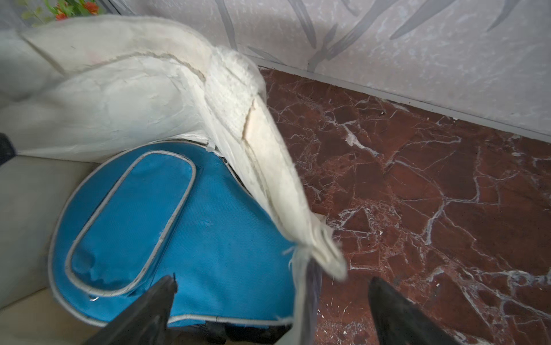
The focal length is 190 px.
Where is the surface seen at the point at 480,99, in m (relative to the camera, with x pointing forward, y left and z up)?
(0.343, -0.377, 0.123)

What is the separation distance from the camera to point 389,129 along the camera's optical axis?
0.37m

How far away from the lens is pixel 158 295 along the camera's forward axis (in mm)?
82

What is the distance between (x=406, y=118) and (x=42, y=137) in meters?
0.51

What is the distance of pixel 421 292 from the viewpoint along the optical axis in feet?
0.98

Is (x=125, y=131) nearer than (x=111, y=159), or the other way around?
(x=125, y=131)

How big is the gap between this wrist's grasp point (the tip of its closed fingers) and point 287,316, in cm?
10.8

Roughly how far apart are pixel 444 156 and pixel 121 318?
0.46 meters

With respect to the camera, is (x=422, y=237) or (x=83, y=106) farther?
(x=422, y=237)

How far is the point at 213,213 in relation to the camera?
0.691 ft

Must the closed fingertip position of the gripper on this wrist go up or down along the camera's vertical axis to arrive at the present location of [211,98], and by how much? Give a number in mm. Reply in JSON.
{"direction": "up", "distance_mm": 91}

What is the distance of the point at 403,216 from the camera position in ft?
1.07

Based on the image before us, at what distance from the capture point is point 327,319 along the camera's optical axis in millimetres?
309

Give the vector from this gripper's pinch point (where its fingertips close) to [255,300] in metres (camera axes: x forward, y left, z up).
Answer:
(0.086, 0.013, -0.060)

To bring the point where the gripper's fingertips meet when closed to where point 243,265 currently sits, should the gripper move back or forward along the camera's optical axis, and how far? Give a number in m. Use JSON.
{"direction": "forward", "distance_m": 0.095}

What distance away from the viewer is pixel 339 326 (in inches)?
11.98

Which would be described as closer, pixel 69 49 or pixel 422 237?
pixel 69 49

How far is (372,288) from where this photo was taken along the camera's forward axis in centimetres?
9.1

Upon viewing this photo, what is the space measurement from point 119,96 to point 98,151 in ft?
0.29

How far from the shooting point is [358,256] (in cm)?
32.1

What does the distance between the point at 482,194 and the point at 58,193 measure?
59.5 cm

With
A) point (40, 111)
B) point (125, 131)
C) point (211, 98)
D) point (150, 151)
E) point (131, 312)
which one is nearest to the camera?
point (131, 312)

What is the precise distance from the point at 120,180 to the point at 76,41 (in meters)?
0.13

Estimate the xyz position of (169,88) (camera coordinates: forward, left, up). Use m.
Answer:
(0.181, 0.093, 0.074)

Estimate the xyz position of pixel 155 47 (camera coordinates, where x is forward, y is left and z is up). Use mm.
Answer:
(137, 81, 84)

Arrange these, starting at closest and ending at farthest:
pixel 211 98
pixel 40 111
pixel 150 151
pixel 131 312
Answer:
pixel 131 312, pixel 211 98, pixel 40 111, pixel 150 151
